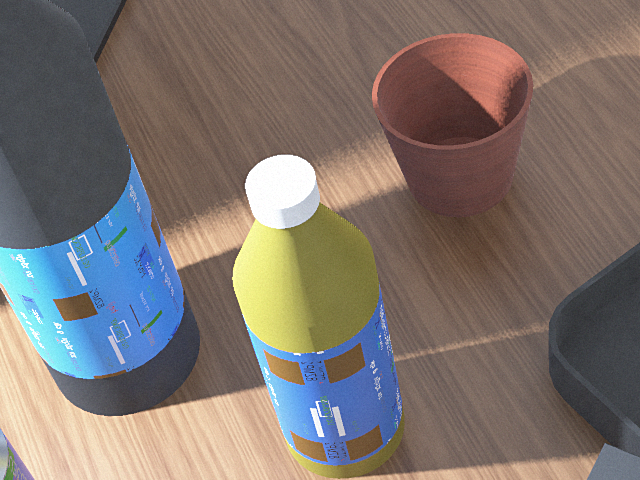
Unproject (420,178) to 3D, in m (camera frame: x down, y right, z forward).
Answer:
(-0.036, 0.058, 0.762)

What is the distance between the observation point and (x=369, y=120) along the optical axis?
0.849 m

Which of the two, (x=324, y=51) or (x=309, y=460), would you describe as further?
(x=324, y=51)

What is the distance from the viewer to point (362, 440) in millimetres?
667

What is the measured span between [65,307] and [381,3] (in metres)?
0.370

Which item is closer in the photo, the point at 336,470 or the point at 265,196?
the point at 265,196

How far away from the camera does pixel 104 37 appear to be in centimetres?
92.7

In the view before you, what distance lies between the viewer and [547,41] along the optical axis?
0.870m

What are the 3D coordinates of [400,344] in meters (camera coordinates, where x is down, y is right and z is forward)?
(0.059, 0.045, 0.740)

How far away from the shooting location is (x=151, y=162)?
85.5 cm

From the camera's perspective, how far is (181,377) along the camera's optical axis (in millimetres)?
741

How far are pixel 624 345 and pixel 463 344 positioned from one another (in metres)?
0.088

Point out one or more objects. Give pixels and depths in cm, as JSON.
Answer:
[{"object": "bottle", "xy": [318, 324], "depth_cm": 58.2}]

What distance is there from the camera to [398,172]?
2.685 ft

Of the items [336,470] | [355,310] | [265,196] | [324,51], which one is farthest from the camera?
[324,51]

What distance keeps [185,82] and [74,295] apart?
0.284m

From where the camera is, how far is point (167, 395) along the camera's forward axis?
73.9 centimetres

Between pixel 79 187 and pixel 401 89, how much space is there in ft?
0.826
